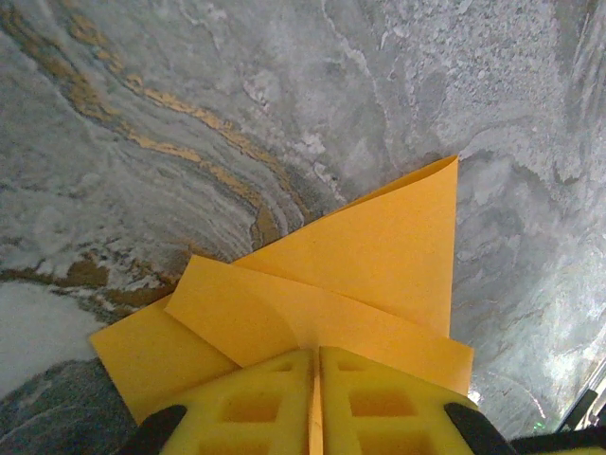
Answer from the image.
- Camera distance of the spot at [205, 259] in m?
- 0.067 m
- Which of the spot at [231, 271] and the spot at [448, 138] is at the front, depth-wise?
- The spot at [231, 271]
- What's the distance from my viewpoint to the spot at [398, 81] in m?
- 0.085 m
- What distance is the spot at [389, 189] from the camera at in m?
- 0.093 m
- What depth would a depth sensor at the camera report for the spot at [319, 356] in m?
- 0.086 m
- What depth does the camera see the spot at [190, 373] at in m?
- 0.071 m
